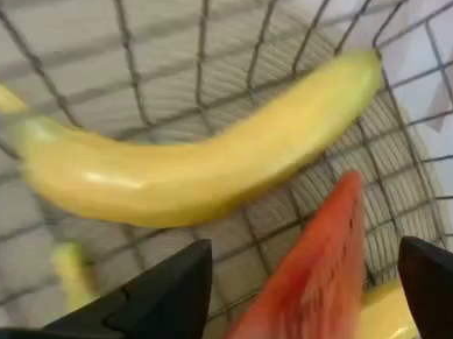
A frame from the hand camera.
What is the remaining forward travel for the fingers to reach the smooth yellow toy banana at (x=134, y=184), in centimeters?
4.8 centimeters
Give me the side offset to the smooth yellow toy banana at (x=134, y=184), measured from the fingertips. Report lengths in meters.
left by 0.066 meters
